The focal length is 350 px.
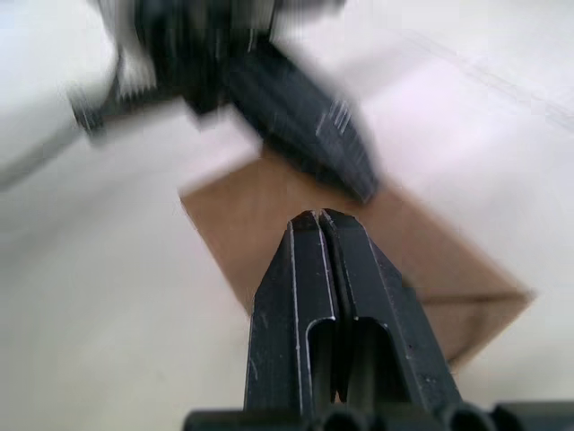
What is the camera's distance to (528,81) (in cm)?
25.5

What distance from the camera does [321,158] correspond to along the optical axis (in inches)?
4.38

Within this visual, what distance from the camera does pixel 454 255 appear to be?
0.10m

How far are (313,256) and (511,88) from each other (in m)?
0.26

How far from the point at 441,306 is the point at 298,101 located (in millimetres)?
75

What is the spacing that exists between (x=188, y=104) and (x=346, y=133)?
0.222ft

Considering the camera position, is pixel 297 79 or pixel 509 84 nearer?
pixel 297 79

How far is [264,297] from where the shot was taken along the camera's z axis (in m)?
0.07

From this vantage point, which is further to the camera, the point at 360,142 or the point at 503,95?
the point at 503,95

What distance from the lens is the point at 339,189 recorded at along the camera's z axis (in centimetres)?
11.9

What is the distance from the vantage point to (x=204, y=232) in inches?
4.98

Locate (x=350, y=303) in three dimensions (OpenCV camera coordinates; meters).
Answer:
(0.011, 0.016, 0.062)

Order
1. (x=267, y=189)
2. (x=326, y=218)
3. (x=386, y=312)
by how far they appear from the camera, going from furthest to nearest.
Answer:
(x=267, y=189) > (x=326, y=218) > (x=386, y=312)

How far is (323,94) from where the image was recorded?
119mm

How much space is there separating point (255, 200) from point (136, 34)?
2.94 inches

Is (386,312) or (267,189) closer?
(386,312)

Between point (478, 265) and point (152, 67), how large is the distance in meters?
0.13

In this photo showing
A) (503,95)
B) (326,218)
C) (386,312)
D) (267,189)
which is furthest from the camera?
(503,95)

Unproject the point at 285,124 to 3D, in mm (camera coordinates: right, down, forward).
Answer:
(0, -28, 114)

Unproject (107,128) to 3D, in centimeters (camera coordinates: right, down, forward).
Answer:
(-6.2, -2.9, 12.0)

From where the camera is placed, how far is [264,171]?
13.3 centimetres

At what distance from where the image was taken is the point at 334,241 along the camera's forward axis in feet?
0.25
